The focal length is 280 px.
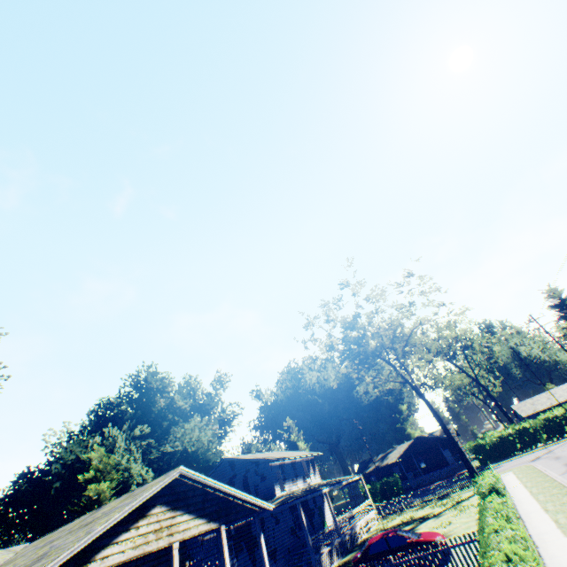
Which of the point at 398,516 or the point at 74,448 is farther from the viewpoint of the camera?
the point at 74,448

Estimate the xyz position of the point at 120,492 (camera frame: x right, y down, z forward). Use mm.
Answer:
(-19837, 25459, 34594)

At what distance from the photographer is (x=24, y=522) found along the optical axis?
33.3 metres

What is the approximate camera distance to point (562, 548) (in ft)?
33.9

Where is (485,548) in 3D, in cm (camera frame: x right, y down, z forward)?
(561, 736, 786)

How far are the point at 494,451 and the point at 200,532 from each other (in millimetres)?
46480

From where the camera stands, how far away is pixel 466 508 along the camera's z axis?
70.5ft

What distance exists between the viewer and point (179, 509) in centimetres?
1097

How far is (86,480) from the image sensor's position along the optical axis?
95.3 feet

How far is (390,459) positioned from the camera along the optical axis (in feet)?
185

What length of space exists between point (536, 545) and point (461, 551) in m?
3.06

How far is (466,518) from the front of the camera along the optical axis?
19062 millimetres

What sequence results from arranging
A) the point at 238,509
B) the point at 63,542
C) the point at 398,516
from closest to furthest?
the point at 63,542
the point at 238,509
the point at 398,516

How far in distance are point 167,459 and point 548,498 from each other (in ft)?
131

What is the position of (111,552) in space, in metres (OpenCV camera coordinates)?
(-5.23, 8.16, 8.60)

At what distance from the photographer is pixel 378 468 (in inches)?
2233

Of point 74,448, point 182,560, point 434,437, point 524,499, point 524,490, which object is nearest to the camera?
point 182,560

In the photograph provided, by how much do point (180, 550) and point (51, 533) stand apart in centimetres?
611

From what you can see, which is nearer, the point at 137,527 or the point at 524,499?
the point at 137,527

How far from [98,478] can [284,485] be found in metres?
19.5

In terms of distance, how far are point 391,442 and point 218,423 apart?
54.2 metres

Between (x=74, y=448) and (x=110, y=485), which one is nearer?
(x=110, y=485)

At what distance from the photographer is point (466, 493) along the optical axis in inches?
1057
